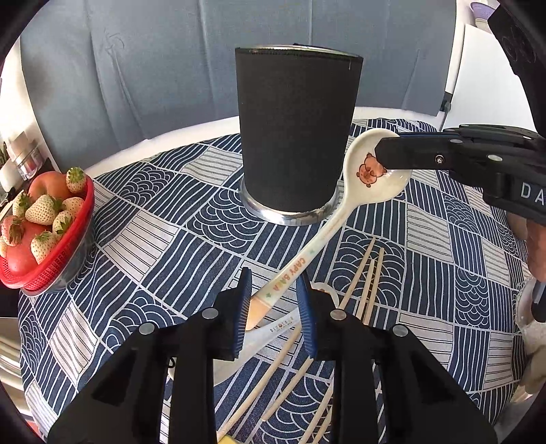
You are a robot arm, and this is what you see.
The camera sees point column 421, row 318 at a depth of 14.2 cm.
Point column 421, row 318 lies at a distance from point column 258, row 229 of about 18.4 cm.
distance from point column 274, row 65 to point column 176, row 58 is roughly 27.7 cm
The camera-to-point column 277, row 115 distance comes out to 13.6 cm.
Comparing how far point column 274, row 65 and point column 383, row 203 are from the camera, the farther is point column 383, row 203.
